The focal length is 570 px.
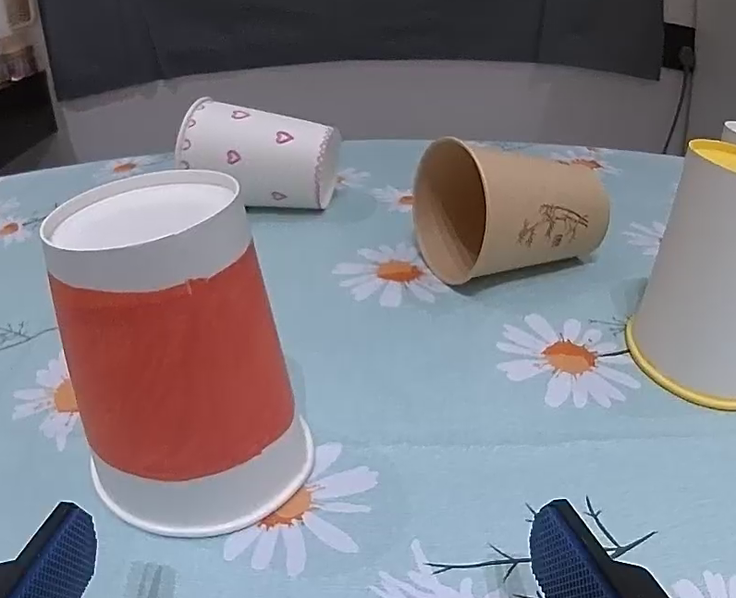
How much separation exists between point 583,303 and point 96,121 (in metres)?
1.036

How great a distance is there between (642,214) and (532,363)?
207mm

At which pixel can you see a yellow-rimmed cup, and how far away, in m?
[719, 282], 0.183 m

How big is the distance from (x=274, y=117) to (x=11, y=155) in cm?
80.1

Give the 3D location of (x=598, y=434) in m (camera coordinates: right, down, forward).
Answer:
(0.084, 0.047, 0.189)

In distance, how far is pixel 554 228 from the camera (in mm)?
261

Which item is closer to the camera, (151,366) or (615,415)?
(151,366)

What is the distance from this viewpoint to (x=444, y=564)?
0.146 meters

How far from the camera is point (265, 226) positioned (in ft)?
1.126

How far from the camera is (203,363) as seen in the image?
0.133m

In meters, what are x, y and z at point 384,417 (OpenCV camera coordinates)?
(0.006, 0.042, 0.200)

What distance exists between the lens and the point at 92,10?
2.887 feet

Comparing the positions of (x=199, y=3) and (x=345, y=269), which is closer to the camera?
(x=345, y=269)

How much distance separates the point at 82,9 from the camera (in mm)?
877

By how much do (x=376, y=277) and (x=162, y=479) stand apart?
16.6 centimetres

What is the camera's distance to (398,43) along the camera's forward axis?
91.6 centimetres

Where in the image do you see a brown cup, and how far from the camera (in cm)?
(509, 207), 24.4 cm

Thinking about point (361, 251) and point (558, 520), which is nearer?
point (558, 520)

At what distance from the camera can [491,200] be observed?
0.780 ft
